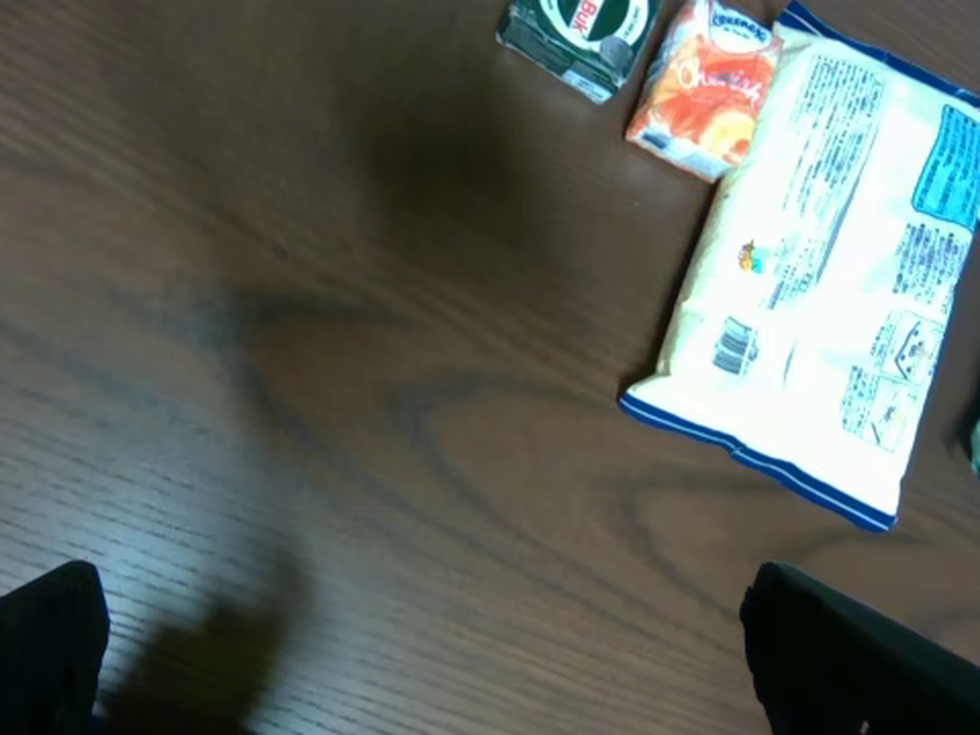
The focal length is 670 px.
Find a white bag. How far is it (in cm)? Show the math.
Position in the image: (803, 346)
Opposite edges: (711, 215), (949, 314)
Apparent size = √((949 − 711)² + (314 − 215)²) = 258 px
Actual size ≈ 11.6 cm
Depth = focal length × actual size ÷ apparent size = 670 × 11.6 ÷ 258 = 30.1 cm
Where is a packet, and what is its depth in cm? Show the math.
Position in the image: (711, 72)
Opposite edges: (656, 63), (758, 114)
Apparent size = √((758 − 656)² + (114 − 63)²) = 114 px
Actual size ≈ 5.3 cm
Depth = focal length × actual size ÷ apparent size = 670 × 5.3 ÷ 114 = 31.1 cm
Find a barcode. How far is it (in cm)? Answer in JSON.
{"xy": [733, 348], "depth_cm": 29.5}
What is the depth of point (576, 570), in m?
0.304
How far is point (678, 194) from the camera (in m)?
0.329
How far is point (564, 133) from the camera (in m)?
0.316
